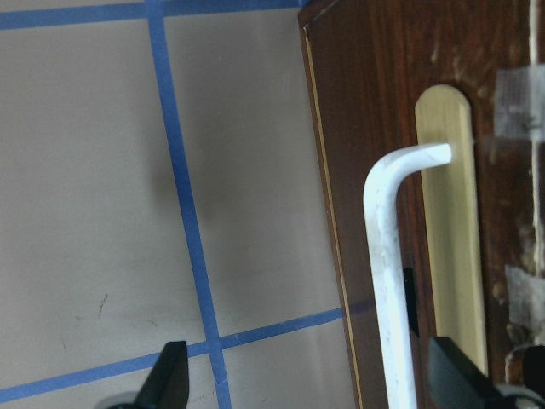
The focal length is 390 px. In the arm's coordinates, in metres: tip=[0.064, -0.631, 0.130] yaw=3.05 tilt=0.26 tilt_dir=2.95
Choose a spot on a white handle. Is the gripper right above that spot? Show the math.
White handle: at (388, 172)
Going straight down, the gripper lands at: (244, 257)
Offset right in the picture ≈ 0.027 m
Offset up in the picture ≈ 0.071 m
Picture right, in the arm's axes = (cos(yaw), sin(yaw)) = (cos(3.05), sin(3.05)) = (-0.996, 0.091)
Picture up, in the arm's axes = (-sin(yaw), cos(yaw)) = (-0.091, -0.996)
Move = offset right · picture right + offset up · picture up = 0.027 · (-0.996, 0.091) + 0.071 · (-0.091, -0.996) = (-0.033, -0.068) m
New position = tip + move = (0.064, -0.631) + (-0.033, -0.068) = (0.031, -0.699) m
Distance to move = √((-0.033)² + (-0.068)²) = 0.076 m
Lined up (within 0.02 m)? 0.076 ≥ 0.02, so no
